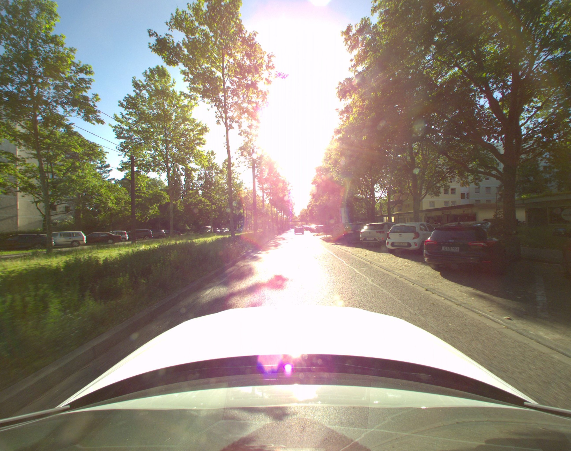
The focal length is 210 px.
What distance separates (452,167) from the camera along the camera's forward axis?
24898mm

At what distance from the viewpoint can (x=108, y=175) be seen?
130 ft

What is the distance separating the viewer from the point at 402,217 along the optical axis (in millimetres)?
55674

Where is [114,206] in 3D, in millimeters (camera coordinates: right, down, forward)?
(-25265, -2515, 30863)

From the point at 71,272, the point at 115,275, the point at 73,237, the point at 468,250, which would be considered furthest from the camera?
the point at 73,237

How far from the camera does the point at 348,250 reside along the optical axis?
12918mm

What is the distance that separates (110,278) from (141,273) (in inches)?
25.8

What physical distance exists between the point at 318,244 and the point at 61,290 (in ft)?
52.6

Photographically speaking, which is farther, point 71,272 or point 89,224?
point 89,224

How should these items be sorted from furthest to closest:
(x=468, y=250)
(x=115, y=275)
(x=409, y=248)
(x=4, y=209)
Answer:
(x=4, y=209) → (x=409, y=248) → (x=468, y=250) → (x=115, y=275)

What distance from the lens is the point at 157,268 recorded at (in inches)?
206

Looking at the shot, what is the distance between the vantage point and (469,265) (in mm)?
5645

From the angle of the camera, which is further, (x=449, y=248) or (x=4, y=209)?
(x=4, y=209)

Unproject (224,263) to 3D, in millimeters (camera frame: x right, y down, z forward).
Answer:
(-2441, 1473, 8071)

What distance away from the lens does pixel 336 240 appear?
817 inches

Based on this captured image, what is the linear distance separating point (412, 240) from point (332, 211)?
192 ft

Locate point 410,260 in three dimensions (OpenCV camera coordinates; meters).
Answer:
(4.90, 1.44, 8.61)

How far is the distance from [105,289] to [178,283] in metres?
1.33

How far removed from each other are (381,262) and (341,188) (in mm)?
26657

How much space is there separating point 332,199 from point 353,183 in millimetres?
13482

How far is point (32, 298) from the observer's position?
2.70 meters

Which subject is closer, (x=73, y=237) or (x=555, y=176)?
(x=73, y=237)

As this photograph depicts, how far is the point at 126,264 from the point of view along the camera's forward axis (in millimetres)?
5448
